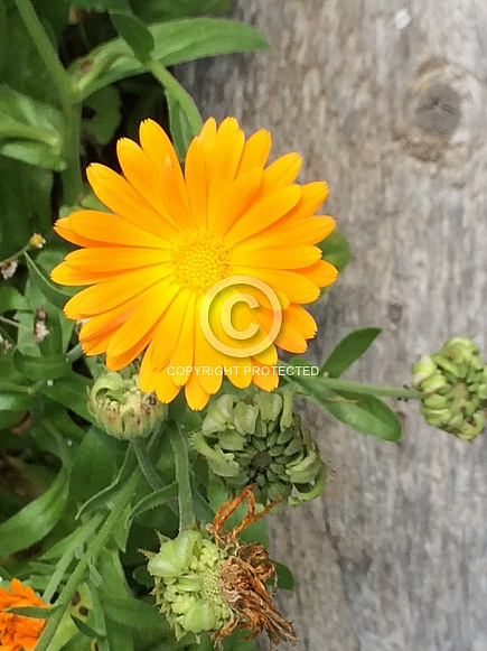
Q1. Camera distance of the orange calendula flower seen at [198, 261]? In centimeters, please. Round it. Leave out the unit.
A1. 26

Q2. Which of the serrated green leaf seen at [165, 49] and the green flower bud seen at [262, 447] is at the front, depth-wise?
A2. green flower bud

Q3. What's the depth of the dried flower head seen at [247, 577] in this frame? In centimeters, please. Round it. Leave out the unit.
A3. 24

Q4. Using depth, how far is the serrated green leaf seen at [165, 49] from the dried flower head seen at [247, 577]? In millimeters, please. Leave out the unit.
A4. 129

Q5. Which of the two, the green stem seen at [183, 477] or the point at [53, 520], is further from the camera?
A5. point at [53, 520]

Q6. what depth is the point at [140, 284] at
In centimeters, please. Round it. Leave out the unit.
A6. 26

